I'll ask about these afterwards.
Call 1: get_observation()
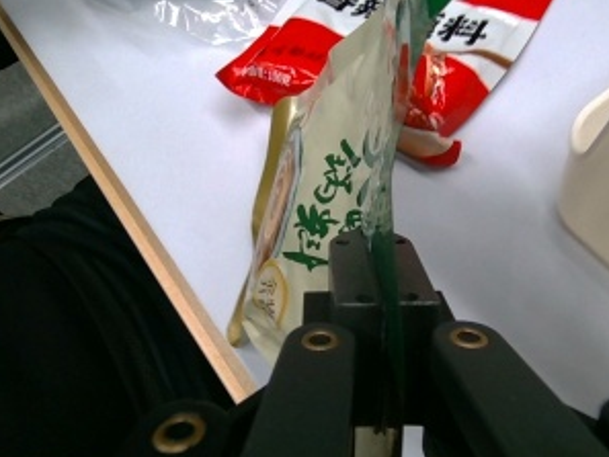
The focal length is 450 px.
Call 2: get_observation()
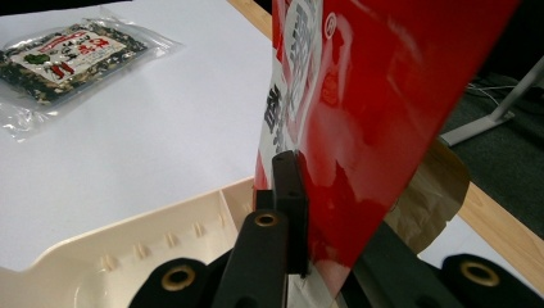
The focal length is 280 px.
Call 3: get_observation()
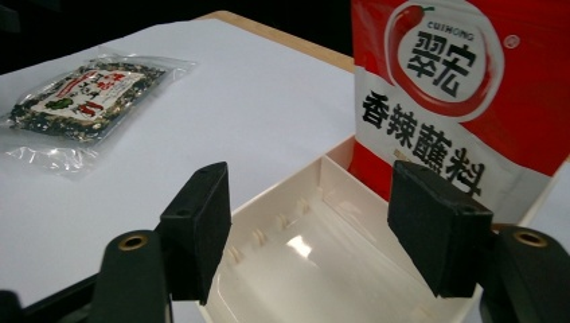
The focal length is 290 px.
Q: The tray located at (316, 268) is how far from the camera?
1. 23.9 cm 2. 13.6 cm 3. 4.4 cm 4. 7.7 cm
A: 1.
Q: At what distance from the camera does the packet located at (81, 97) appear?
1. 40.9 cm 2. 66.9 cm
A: 1.
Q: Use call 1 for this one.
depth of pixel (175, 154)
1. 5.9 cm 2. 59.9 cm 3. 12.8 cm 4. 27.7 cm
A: 4.
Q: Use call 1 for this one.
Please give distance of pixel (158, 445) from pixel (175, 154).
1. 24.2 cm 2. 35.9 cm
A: 1.
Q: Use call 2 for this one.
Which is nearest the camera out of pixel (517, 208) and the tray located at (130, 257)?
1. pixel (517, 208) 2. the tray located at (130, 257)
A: 2.
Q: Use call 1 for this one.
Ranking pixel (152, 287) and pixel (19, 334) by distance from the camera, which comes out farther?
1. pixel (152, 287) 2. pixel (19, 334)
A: 1.
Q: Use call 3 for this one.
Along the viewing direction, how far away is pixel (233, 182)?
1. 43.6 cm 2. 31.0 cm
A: 2.
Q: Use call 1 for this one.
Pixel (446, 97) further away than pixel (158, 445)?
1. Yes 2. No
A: 1.
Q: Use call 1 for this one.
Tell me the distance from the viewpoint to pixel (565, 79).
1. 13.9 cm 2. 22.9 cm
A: 2.
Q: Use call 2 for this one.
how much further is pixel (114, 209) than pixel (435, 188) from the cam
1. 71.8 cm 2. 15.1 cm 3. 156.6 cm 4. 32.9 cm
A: 2.
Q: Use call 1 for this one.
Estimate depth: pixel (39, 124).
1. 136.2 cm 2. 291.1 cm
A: 1.
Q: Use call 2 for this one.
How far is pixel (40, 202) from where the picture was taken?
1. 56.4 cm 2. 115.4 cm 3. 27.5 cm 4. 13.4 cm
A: 3.
